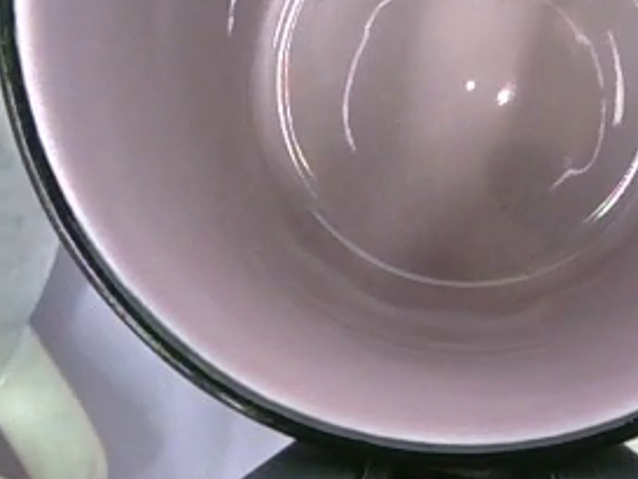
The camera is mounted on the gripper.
pixel (274, 349) camera depth (mm):
104
pixel (606, 237) distance to camera (mm):
132
lens-to-pixel (178, 99) distance (mm):
116
pixel (185, 295) depth from viewpoint (mm):
101
pixel (594, 475) depth from viewpoint (mm):
87
